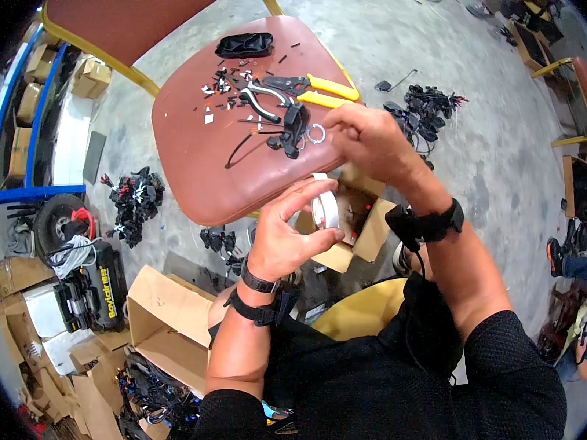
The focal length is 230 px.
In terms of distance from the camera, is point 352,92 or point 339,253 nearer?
point 352,92

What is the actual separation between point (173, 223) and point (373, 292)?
2.761ft

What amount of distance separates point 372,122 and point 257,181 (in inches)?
7.90

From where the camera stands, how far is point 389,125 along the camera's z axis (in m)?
0.221

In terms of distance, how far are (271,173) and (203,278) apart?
72.3cm

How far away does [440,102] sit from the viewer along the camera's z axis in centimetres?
63.4

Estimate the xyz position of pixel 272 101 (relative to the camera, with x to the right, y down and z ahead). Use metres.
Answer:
(-0.037, -0.200, 0.344)

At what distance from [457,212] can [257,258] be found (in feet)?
0.834

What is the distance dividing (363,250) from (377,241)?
54 millimetres

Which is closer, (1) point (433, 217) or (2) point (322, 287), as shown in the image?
(1) point (433, 217)

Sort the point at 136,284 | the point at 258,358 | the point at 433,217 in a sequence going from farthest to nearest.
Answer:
the point at 136,284
the point at 258,358
the point at 433,217

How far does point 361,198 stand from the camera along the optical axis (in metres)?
0.739

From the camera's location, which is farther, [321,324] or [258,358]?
[321,324]

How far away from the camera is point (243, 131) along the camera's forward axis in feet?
1.144

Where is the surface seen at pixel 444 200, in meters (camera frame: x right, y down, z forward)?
(0.180, -0.025, 0.226)

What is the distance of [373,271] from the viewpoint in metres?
0.777

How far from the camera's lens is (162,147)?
38.9 cm

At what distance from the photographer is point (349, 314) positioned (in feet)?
1.777

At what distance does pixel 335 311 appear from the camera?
1.864 feet

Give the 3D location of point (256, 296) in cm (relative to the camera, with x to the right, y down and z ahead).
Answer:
(-4.8, 9.8, 27.7)

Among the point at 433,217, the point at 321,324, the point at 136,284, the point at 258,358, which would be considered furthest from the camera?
the point at 136,284

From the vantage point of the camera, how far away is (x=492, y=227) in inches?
25.14

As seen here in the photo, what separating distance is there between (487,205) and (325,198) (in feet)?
2.728
